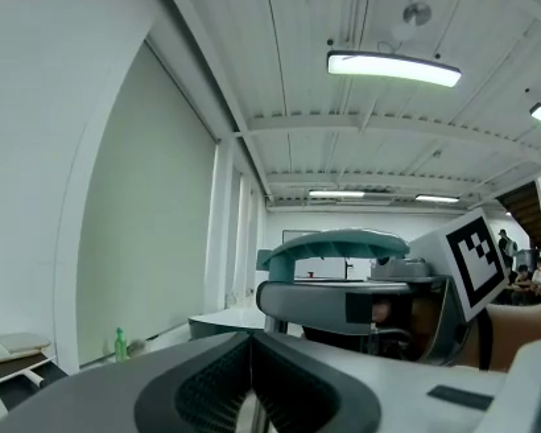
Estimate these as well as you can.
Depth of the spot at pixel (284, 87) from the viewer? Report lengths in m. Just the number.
2.08
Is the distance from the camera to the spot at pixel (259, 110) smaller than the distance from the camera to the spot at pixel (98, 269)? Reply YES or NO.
NO
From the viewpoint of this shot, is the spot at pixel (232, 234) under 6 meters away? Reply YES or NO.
YES
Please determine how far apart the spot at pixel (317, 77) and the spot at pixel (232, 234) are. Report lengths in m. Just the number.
2.35
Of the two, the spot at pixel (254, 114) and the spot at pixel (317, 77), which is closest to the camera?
spot at pixel (317, 77)
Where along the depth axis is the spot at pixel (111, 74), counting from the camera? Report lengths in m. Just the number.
0.67
